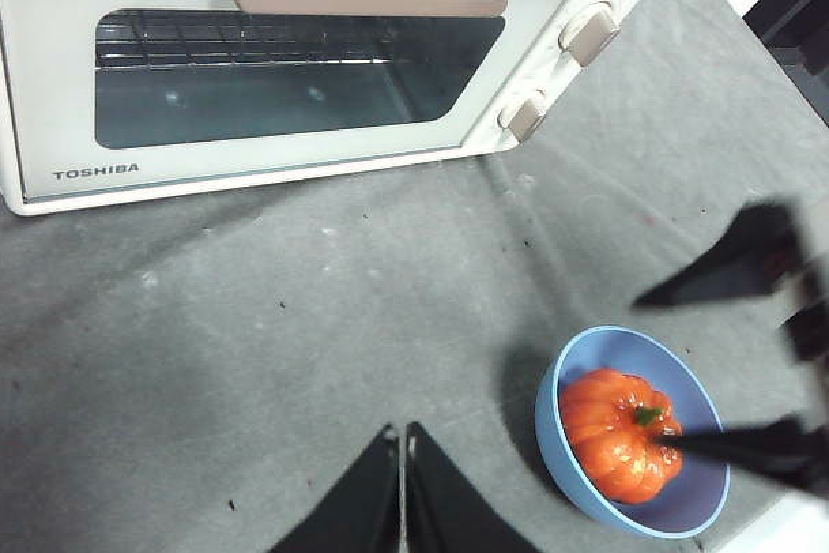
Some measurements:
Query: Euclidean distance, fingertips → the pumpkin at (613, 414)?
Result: Around 29.7cm
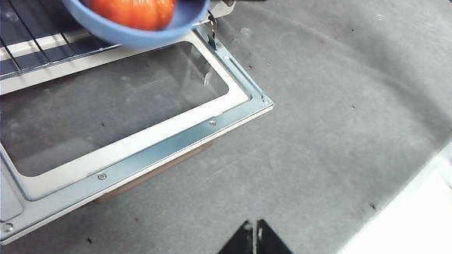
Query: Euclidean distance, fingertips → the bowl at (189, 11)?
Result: Around 28.4cm
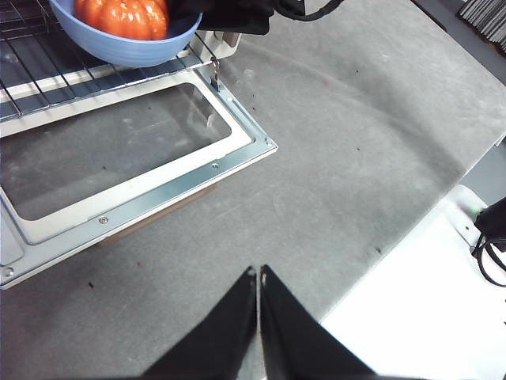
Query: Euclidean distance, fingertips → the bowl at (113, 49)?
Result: Around 26.8cm
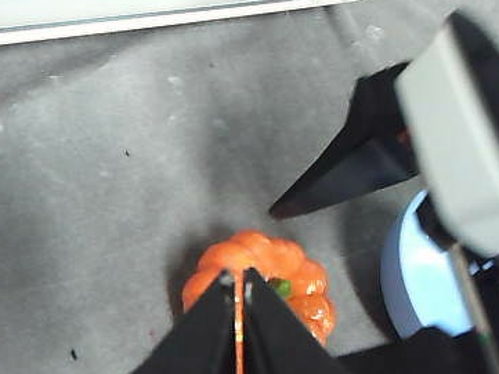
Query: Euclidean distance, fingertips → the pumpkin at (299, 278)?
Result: Around 23.7cm
